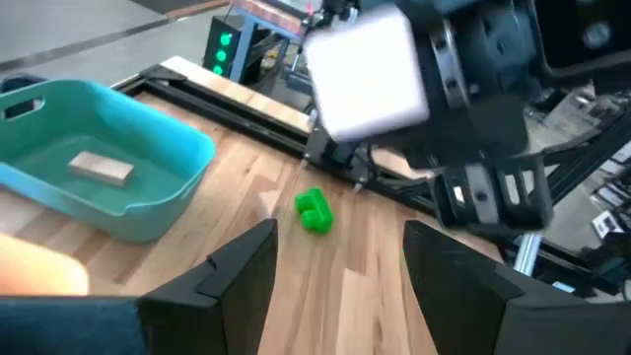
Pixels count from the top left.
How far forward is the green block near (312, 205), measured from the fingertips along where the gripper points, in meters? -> 0.327 m.
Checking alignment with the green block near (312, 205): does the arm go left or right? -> Left.
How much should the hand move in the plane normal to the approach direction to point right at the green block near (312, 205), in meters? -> Left 0.020 m / down 0.137 m.
